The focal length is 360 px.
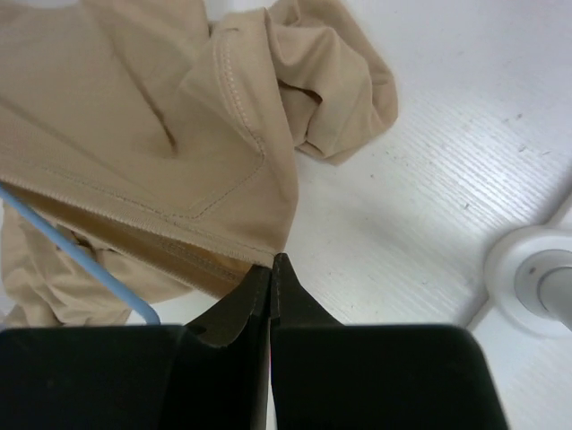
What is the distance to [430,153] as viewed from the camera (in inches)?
8.71

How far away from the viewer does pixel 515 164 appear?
0.677 ft

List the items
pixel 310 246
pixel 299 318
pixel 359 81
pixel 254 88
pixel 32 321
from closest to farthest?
pixel 299 318
pixel 254 88
pixel 359 81
pixel 310 246
pixel 32 321

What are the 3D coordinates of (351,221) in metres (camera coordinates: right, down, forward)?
(0.044, 0.004, 0.238)

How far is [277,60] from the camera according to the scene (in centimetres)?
17.8

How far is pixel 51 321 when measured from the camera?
0.930 feet

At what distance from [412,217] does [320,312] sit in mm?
159

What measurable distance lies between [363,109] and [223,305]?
0.491 feet

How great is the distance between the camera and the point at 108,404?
0.030 m

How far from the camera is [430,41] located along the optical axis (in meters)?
0.218

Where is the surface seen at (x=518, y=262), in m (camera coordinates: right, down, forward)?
(0.136, 0.028, 0.204)

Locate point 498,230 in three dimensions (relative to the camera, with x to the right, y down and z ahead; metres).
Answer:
(0.128, 0.009, 0.211)

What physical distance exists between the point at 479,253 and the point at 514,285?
2.6 cm

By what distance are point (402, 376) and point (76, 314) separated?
0.308 meters

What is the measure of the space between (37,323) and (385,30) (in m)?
0.340

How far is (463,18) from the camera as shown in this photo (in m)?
0.211

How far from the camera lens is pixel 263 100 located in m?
0.163

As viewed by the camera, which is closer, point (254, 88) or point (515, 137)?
point (254, 88)

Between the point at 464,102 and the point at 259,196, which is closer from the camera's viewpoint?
the point at 259,196

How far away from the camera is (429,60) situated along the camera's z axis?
21.8 cm

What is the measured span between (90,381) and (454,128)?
0.231 m

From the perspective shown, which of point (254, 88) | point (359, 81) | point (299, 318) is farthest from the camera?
point (359, 81)
